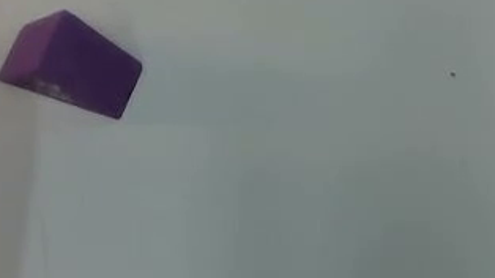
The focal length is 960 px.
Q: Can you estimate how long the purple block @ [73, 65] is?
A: Approx. 5.8 centimetres.
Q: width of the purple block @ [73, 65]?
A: Approx. 3.5 centimetres.
